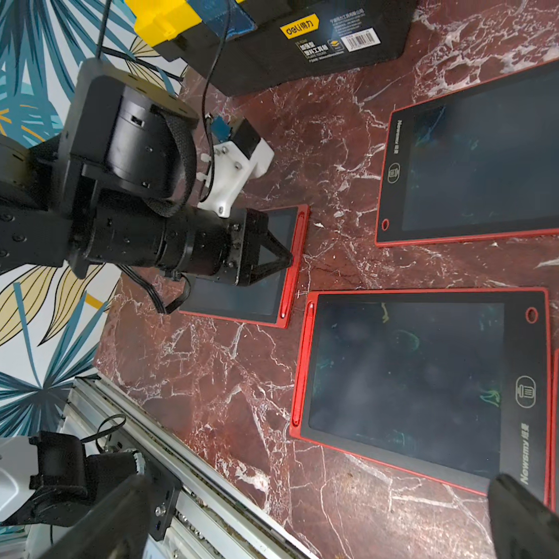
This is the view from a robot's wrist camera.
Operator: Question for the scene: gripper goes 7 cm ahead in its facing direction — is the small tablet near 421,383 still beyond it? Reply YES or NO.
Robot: YES
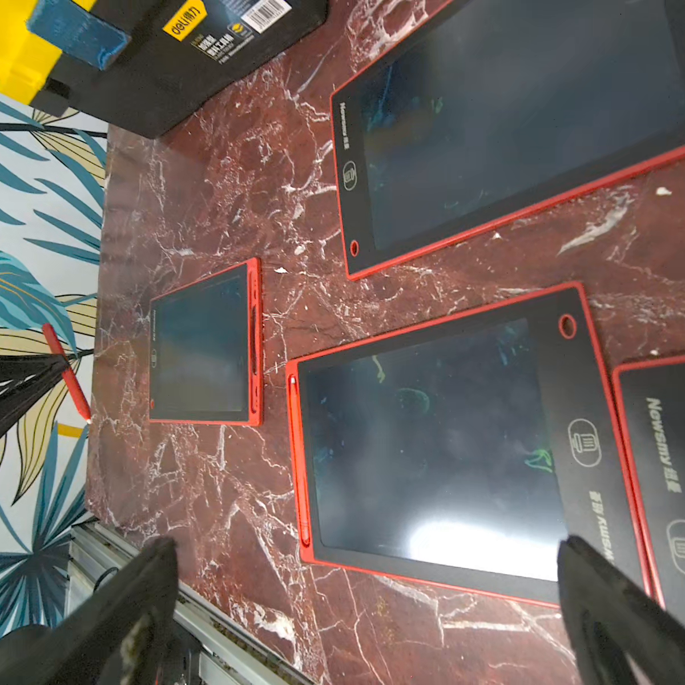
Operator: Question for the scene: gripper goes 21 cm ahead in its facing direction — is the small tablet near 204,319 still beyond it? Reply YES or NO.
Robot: YES
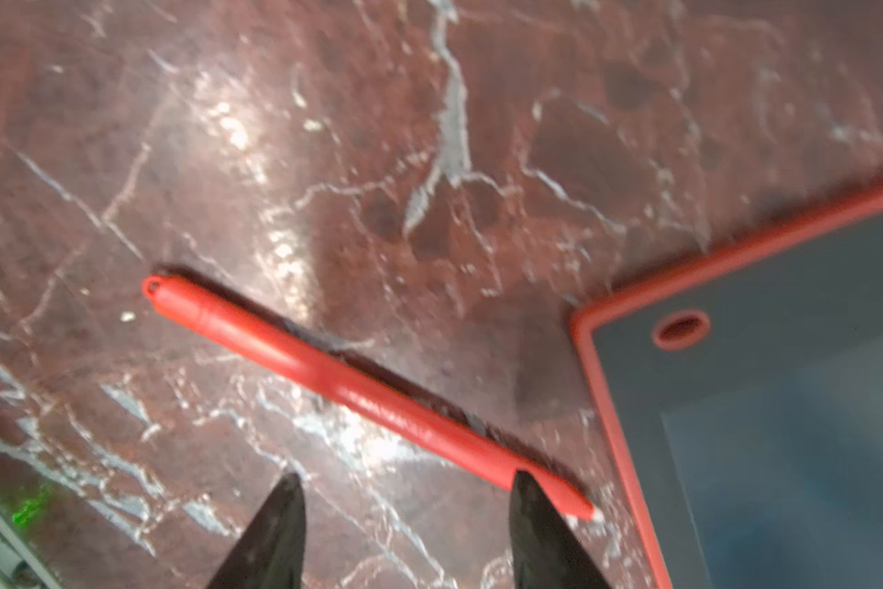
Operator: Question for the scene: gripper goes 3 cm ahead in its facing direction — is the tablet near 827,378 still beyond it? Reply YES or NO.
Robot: NO
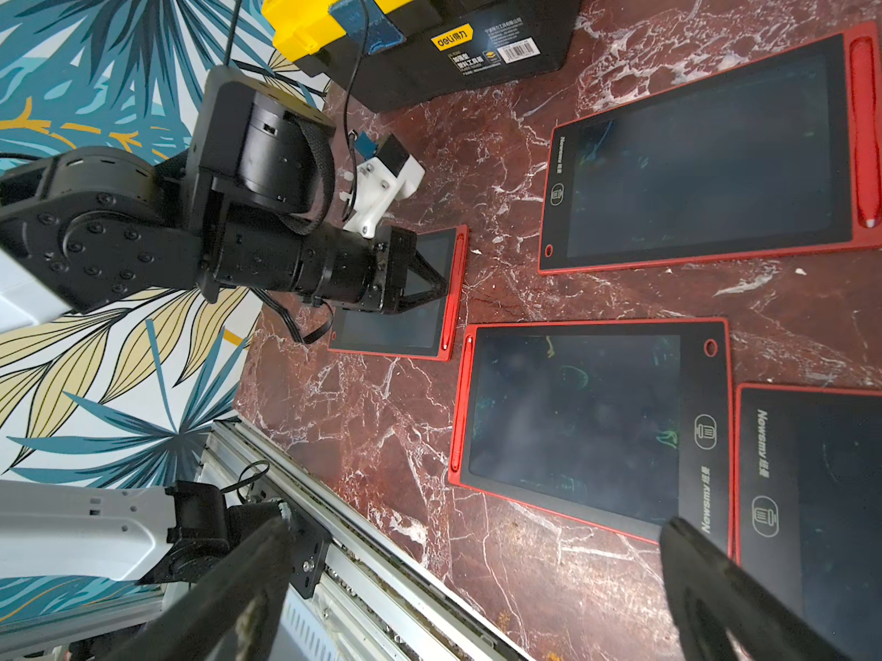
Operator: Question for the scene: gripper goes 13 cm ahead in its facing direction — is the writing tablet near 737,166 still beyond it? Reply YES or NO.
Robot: YES
